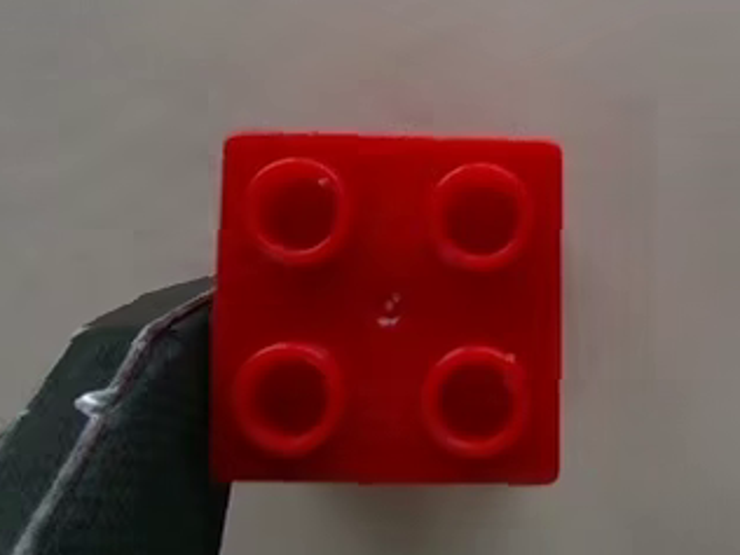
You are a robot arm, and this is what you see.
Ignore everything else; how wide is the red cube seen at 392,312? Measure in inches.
It measures about 1.2in.

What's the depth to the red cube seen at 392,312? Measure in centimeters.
Close to 8.5cm.

